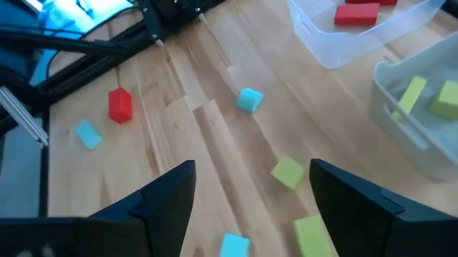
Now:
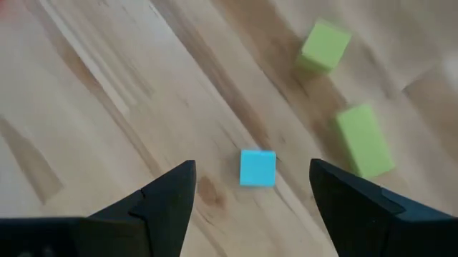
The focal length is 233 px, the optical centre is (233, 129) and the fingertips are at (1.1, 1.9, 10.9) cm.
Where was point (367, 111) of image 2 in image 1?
[316, 222]
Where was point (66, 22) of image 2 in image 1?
[155, 135]
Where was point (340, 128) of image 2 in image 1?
[296, 234]
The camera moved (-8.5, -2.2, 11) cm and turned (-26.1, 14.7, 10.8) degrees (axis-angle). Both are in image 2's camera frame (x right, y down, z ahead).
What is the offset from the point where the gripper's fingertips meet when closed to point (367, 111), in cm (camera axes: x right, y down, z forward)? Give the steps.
Same point in image 1: (316, 222)
Lens distortion: small
Corrected for the turn = (316, 222) rotated by (26.1, -14.7, -10.8) degrees = (254, 100)
Parallax in x = 254 − 367 = -113 px
Pixels from centre = 254 − 233 = 21 px
Depth = (focal length × move right − pixels from centre × move ahead) / parallax = (233 × (-8.5) − 21 × 11) / (-113) = (-1980.5 − 231) / (-113) = -2211.5 / (-113) = 19.6 cm
Right of the camera = (x − centre x) × depth / focal length = (367 − 233) × 19.6 / 233 = 11.3 cm
Down from the camera = (y − centre y) × depth / focal length = (111 − 129) × 19.6 / 233 = -1.5 cm
From the fingertips = (right, down, depth) − fingertips = (11.3, -1.5, 19.6) − (1.1, 1.9, 10.9) = (10.2, -3.4, 8.7) cm
Between the fingers? no
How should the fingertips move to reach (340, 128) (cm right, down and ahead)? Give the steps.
Same point in image 1: (296, 234)
Lens distortion: small
Corrected for the turn = (296, 234) rotated by (26.1, -14.7, -10.8) degrees = (239, 113)
Parallax in x = 239 − 340 = -101 px
Pixels from centre = 239 − 233 = 6 px
Depth = (focal length × move right − pixels from centre × move ahead) / parallax = (233 × (-8.5) − 6 × 11) / (-101) = (-1980.5 − 66) / (-101) = -2046.5 / (-101) = 20.3 cm
Right of the camera = (x − centre x) × depth / focal length = (340 − 233) × 20.3 / 233 = 9.3 cm
Down from the camera = (y − centre y) × depth / focal length = (128 − 129) × 20.3 / 233 = -0.1 cm
From the fingertips = (right, down, depth) − fingertips = (9.3, -0.1, 20.3) − (1.1, 1.9, 10.9) = (8.2, -2.0, 9.4) cm
Between the fingers? no
